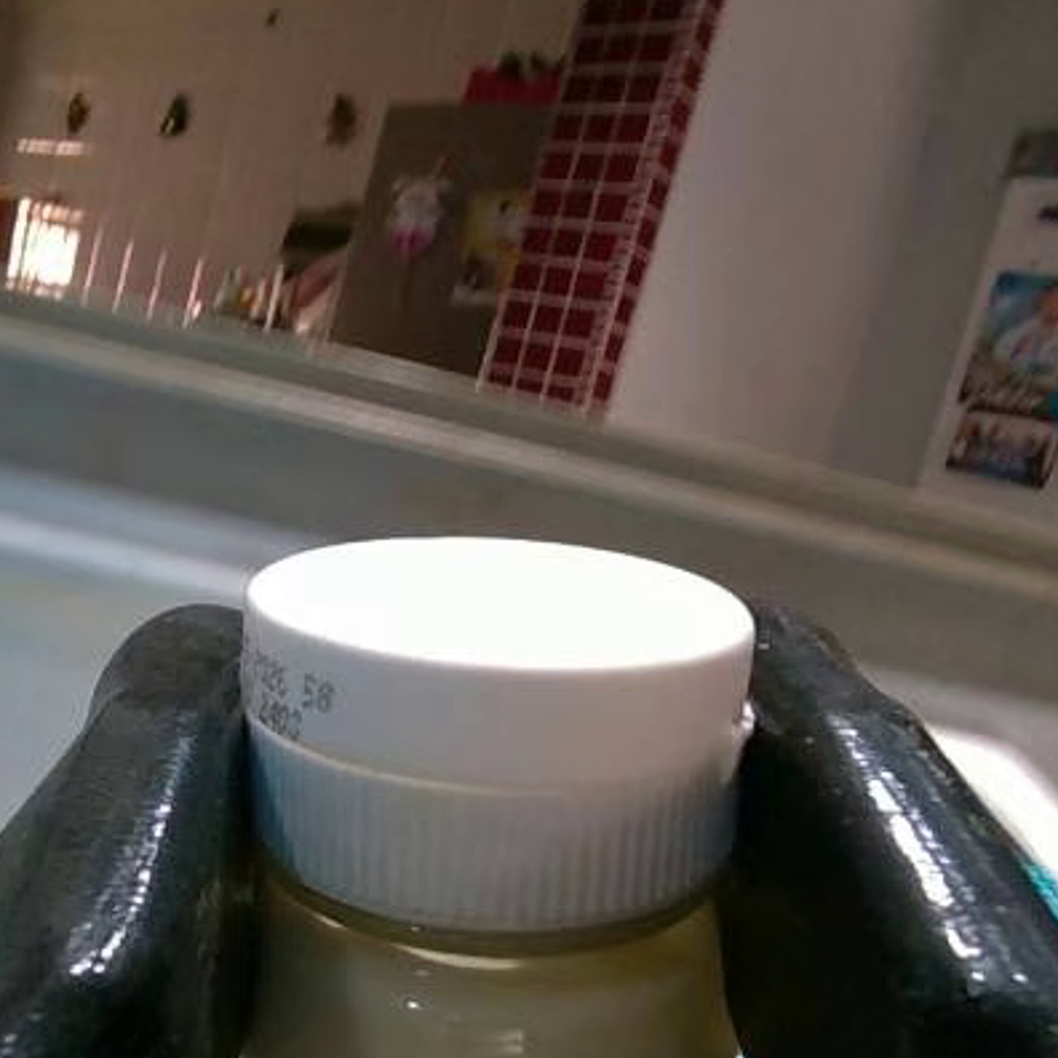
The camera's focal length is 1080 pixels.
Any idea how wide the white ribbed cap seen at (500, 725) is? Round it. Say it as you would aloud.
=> Three centimetres
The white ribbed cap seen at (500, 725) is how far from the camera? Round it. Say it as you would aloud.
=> Six centimetres
